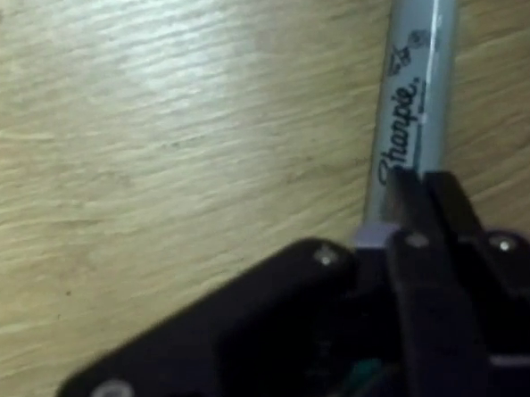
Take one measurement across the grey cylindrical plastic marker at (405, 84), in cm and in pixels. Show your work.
Actual size ≈ 1.9 cm
Opposite edges: (382, 81), (449, 90)
Size in the image = √((449 − 382)² + (90 − 81)²) = 68 px
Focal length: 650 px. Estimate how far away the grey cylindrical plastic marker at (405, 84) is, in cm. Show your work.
Distance from the camera = focal length × actual size / size in the image = 650 × 1.9 / 68 = 18.2 cm
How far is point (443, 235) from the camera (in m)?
0.132
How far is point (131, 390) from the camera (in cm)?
8.7
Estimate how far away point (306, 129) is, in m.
0.192
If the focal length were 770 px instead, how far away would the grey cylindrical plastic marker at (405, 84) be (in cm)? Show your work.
Distance from the camera = focal length × actual size / size in the image = 770 × 1.9 / 68 = 21.5 cm
